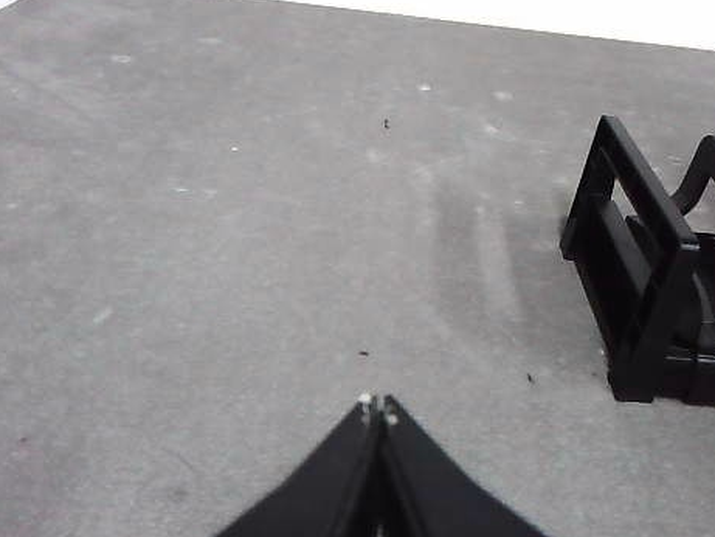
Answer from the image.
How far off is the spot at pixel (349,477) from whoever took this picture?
Estimated at 9.7 centimetres.
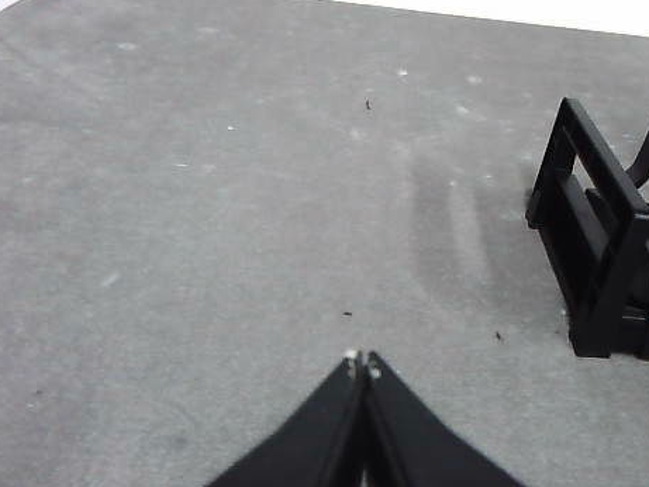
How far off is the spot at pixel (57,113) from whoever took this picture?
Estimated at 44.0 centimetres.
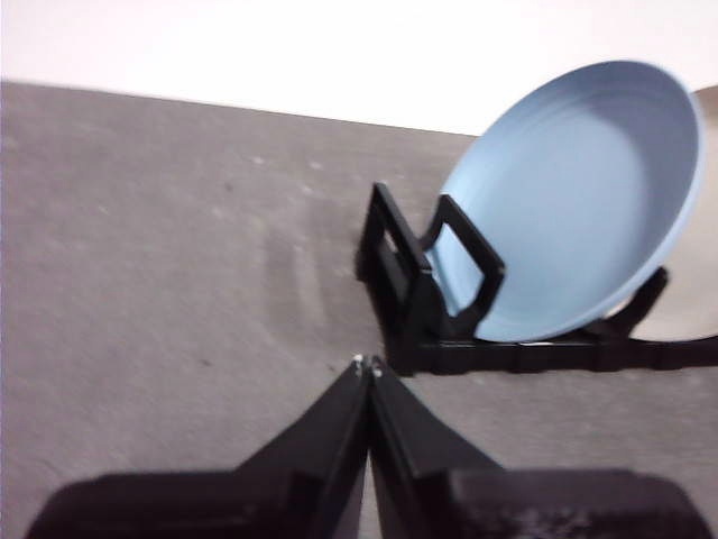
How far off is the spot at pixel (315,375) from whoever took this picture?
Estimated at 30.0 centimetres.
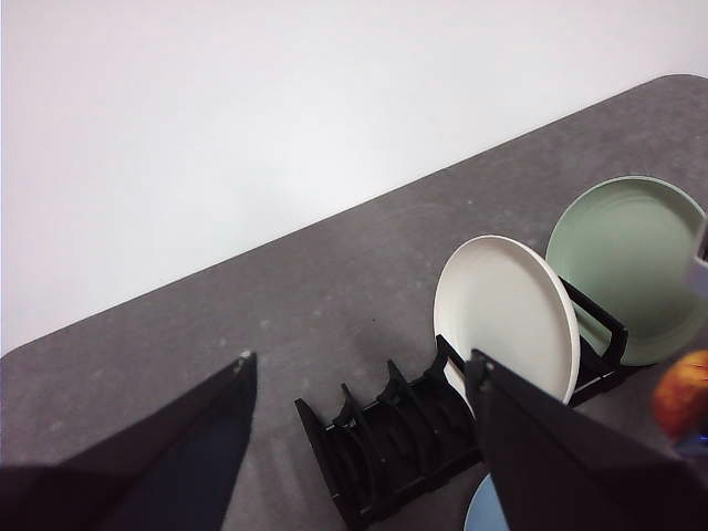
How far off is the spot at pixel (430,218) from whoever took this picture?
Estimated at 86.1 centimetres.
